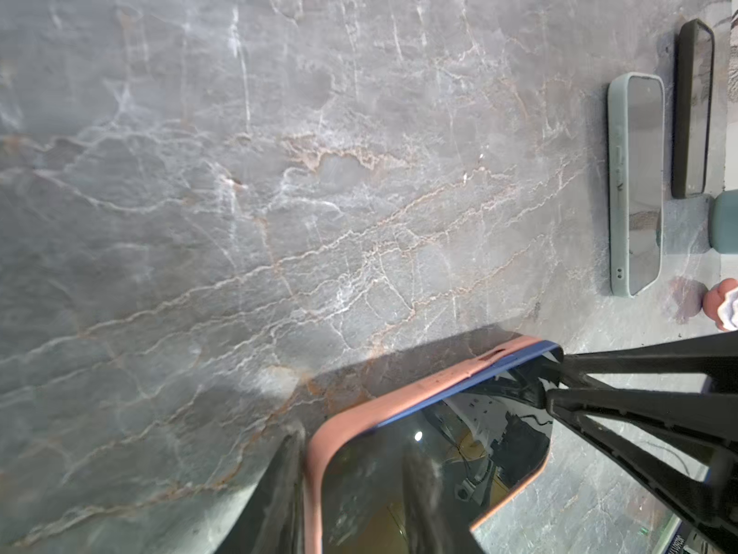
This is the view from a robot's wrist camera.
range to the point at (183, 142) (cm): 8.1
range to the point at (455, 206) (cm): 14.3
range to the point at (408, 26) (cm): 12.1
